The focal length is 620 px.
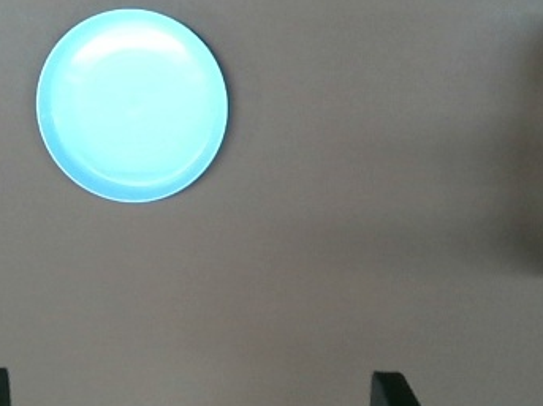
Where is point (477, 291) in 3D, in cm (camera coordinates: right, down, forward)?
(20.7, 8.9, 64.2)

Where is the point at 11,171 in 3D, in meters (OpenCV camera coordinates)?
(-0.264, -0.032, 0.604)

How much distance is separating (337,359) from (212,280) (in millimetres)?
155

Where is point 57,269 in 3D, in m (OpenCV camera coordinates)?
(-0.223, 0.069, 0.627)

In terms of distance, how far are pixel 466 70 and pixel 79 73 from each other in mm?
371

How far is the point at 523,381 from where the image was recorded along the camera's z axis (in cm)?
66.4

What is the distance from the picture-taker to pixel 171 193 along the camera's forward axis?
0.59 m

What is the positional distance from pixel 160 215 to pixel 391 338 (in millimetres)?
270

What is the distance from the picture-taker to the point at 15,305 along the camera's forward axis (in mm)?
635

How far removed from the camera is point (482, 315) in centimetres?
64.8

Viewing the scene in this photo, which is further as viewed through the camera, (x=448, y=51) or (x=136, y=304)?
(x=136, y=304)

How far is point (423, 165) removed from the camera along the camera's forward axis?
612mm

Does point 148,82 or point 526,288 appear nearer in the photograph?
point 148,82

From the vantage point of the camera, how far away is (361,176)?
61.4 centimetres

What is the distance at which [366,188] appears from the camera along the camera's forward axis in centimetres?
61.6

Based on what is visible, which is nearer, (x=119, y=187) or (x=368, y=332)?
(x=119, y=187)

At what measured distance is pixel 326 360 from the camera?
65.5cm

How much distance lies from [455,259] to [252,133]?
0.789ft

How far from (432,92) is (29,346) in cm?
49.2

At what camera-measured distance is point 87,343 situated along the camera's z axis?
64.6 cm

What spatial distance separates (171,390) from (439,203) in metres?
0.34
